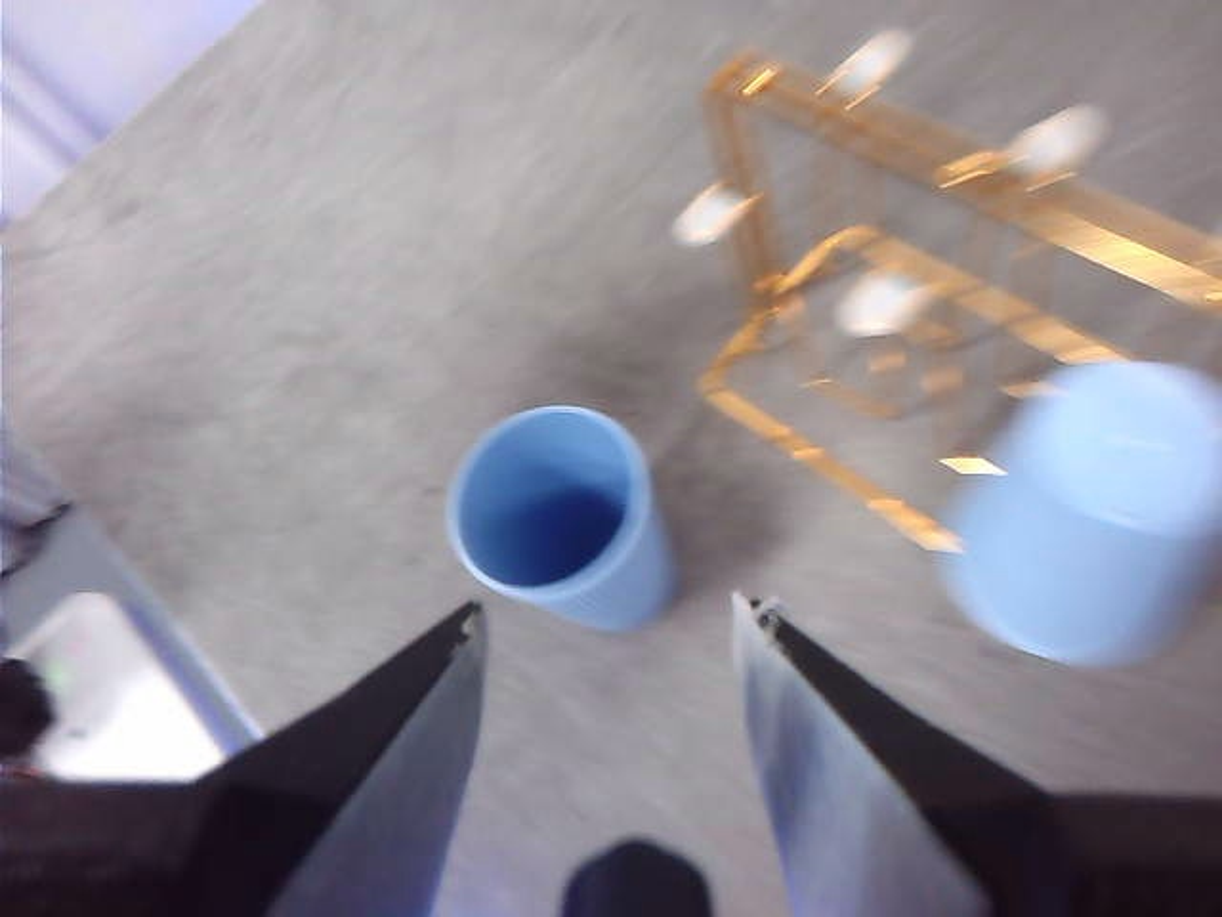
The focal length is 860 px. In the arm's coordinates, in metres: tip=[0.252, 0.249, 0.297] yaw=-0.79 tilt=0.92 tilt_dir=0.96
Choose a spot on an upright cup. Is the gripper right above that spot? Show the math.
Upright cup: pixel (556, 516)
Where the gripper would land: (765, 841)
Offset right in the picture ≈ -0.086 m
Offset up in the picture ≈ 0.140 m
Picture right, in the arm's axes = (cos(yaw), sin(yaw)) = (cos(-0.79), sin(-0.79)) = (0.704, -0.710)
Picture up, in the arm's axes = (-sin(yaw), cos(yaw)) = (0.710, 0.704)
Move = offset right * picture right + offset up * picture up = -0.086 * (0.704, -0.710) + 0.140 * (0.710, 0.704) = (0.039, 0.160) m
Target = tip + move = (0.252, 0.249) + (0.039, 0.160) = (0.291, 0.409) m
Distance to move = sqrt(0.039^2 + 0.160^2) = 0.165 m
Lined up (within 0.02 m)? 0.165 >= 0.02, so no
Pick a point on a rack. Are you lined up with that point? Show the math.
Rack: pixel (900, 304)
Where the gripper would land: (765, 841)
Offset right in the picture ≈ 0.070 m
Offset up in the picture ≈ 0.152 m
Picture right, in the arm's axes = (cos(yaw), sin(yaw)) = (cos(-0.79), sin(-0.79)) = (0.704, -0.710)
Picture up, in the arm's axes = (-sin(yaw), cos(yaw)) = (0.710, 0.704)
Move = offset right * picture right + offset up * picture up = 0.070 * (0.704, -0.710) + 0.152 * (0.710, 0.704) = (0.157, 0.057) m
Target = tip + move = (0.252, 0.249) + (0.157, 0.057) = (0.409, 0.306) m
Distance to move = sqrt(0.157^2 + 0.057^2) = 0.167 m
Lined up (within 0.02 m)? 0.167 >= 0.02, so no
